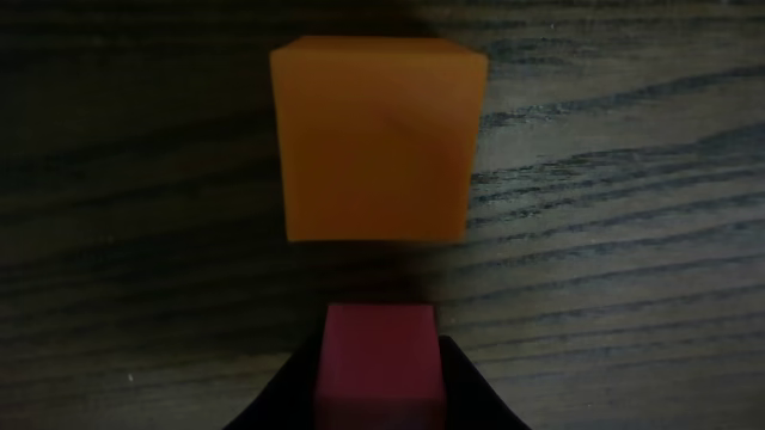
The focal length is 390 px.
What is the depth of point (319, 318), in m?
0.10
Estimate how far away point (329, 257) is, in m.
0.09
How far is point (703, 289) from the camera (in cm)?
9.6
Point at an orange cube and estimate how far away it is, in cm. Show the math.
Position in the image: (378, 96)
Edges: (279, 139), (475, 139)
Apparent size = 475 - 279 = 196 px
Physical size ≈ 2.4 cm
Depth = focal length * physical size / apparent size = 390 * 2.4 / 196 = 4.8 cm
